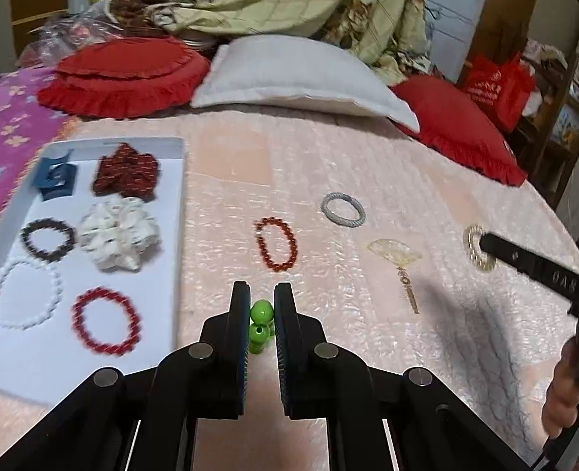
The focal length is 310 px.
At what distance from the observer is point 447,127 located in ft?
1.947

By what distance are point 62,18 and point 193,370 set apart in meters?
1.068

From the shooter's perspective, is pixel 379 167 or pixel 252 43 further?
pixel 252 43

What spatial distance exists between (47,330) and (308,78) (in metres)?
0.536

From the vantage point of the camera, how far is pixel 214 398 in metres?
0.068

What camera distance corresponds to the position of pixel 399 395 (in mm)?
68

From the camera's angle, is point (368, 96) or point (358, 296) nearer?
point (358, 296)

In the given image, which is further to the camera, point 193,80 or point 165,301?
point 193,80

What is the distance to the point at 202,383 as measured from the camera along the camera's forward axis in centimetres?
7.2

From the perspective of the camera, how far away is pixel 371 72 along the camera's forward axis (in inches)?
21.67

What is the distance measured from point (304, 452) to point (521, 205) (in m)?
0.661

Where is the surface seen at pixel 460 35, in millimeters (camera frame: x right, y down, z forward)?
(829, -903, 1042)

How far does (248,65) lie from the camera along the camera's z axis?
496mm

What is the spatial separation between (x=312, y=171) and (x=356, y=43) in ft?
2.707

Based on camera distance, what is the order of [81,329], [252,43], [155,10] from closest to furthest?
[81,329] < [252,43] < [155,10]

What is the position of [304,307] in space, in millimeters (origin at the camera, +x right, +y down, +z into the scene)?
(15, 69, 288)

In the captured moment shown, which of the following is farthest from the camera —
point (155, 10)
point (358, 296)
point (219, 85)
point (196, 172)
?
point (155, 10)

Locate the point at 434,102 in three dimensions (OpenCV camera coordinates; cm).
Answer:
(35.1, -30.4, 61.9)

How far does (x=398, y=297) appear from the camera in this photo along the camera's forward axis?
1.044 feet

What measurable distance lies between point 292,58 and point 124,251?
46.5cm

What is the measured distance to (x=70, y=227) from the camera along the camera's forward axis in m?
0.269

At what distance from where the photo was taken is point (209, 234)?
1.055 ft

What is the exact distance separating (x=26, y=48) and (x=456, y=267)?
1.285 m
